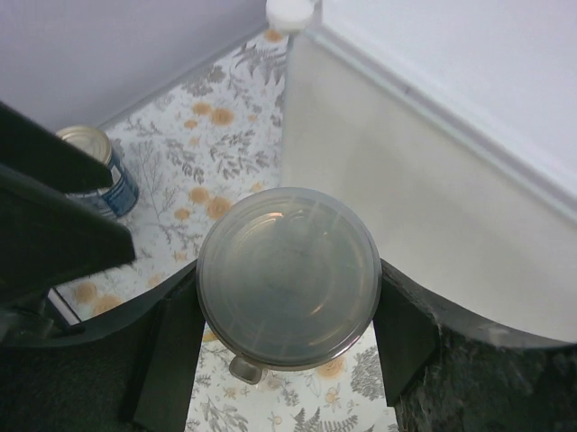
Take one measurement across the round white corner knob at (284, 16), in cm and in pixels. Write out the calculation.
Physical size ≈ 3.3 cm
Edges: (267, 16), (312, 16)
Size in the image = 312 - 267 = 45 px
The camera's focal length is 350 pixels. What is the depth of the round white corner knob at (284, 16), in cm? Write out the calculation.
Depth = focal length · physical size / size in the image = 350 · 3.3 / 45 = 25.7 cm
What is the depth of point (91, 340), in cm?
6.5
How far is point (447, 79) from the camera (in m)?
0.238
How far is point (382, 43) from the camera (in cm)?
24.9
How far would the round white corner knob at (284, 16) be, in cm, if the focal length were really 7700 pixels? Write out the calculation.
Depth = focal length · physical size / size in the image = 7700 · 3.3 / 45 = 564.7 cm
